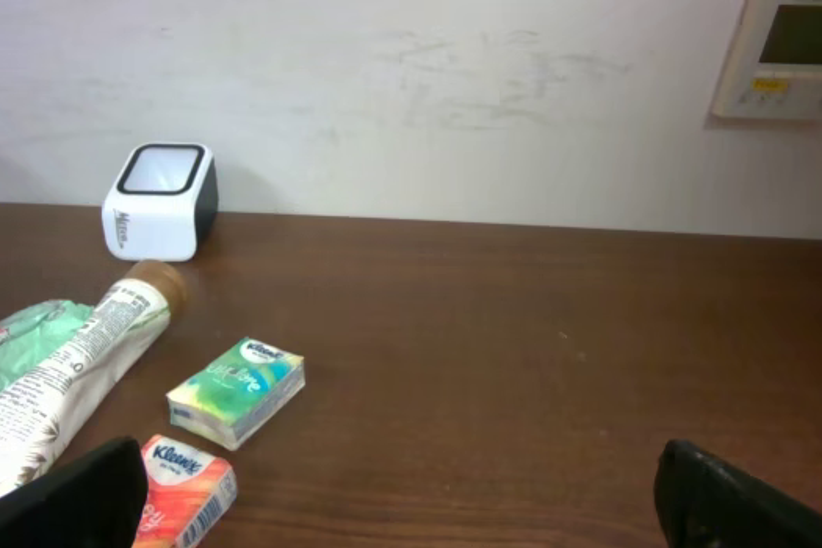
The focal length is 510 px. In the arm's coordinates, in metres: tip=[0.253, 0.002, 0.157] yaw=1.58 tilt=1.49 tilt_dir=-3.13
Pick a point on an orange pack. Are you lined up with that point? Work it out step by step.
Orange pack: pixel (191, 478)
Going straight down, the gripper lands: below the picture
Offset right in the picture: about -0.102 m
Offset up in the picture: about 0.112 m
Picture right, in the arm's axes = (cos(yaw), sin(yaw)) = (cos(1.58), sin(1.58)) = (-0.009, 1.000)
Picture up, in the arm's axes = (-sin(yaw), cos(yaw)) = (-1.000, -0.009)
Move = offset right * picture right + offset up * picture up = -0.102 * (-0.009, 1.000) + 0.112 * (-1.000, -0.009) = (-0.111, -0.103) m
Goal = tip + move = (0.253, 0.002) + (-0.111, -0.103) = (0.142, -0.101) m
Distance to move = sqrt((-0.111)^2 + (-0.103)^2) = 0.151 m
Lined up (within 0.02 m)? 0.151 >= 0.02, so no
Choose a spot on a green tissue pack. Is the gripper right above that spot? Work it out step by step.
Green tissue pack: pixel (223, 404)
Going straight down, the gripper lands: below the picture
Offset right in the picture: about -0.100 m
Offset up in the picture: about 0.162 m
Picture right, in the arm's axes = (cos(yaw), sin(yaw)) = (cos(1.58), sin(1.58)) = (-0.009, 1.000)
Picture up, in the arm's axes = (-sin(yaw), cos(yaw)) = (-1.000, -0.009)
Move = offset right * picture right + offset up * picture up = -0.100 * (-0.009, 1.000) + 0.162 * (-1.000, -0.009) = (-0.161, -0.101) m
Goal = tip + move = (0.253, 0.002) + (-0.161, -0.101) = (0.092, -0.099) m
Distance to move = sqrt((-0.161)^2 + (-0.101)^2) = 0.190 m
Lined up (within 0.02 m)? 0.190 >= 0.02, so no
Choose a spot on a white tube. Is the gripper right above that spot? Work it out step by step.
White tube: pixel (0, 447)
Going straight down, the gripper lands: below the picture
Offset right in the picture: about -0.205 m
Offset up in the picture: about 0.121 m
Picture right, in the arm's axes = (cos(yaw), sin(yaw)) = (cos(1.58), sin(1.58)) = (-0.009, 1.000)
Picture up, in the arm's axes = (-sin(yaw), cos(yaw)) = (-1.000, -0.009)
Move = offset right * picture right + offset up * picture up = -0.205 * (-0.009, 1.000) + 0.121 * (-1.000, -0.009) = (-0.119, -0.206) m
Goal = tip + move = (0.253, 0.002) + (-0.119, -0.206) = (0.134, -0.204) m
Distance to move = sqrt((-0.119)^2 + (-0.206)^2) = 0.238 m
Lined up (within 0.02 m)? 0.238 >= 0.02, so no
